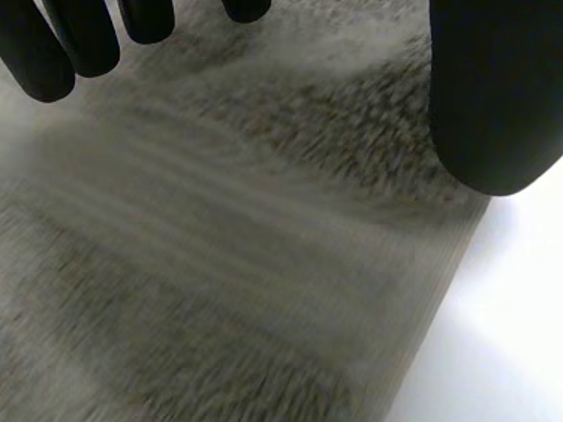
1. What distance is the surface at (544,376) from the camera at in inches? Round it.
About 4 inches
2. Does the surface at (396,240) fall at a range of less than 7.3 inches from the camera? Yes or no?
Yes
3. the depth at the surface at (333,241) in inches? Round it.
About 5 inches
4. So how far away from us is the surface at (399,407) in this picture in inches? Round it.
About 5 inches
5. What depth does the camera see the surface at (295,268) at in inches? Round it.
About 5 inches
6. From this vantage point, how far off is the surface at (142,282) in inches? Round it.
About 6 inches
7. what is distance of the surface at (92,216) to the camera
(in inches) Round it.
About 6 inches
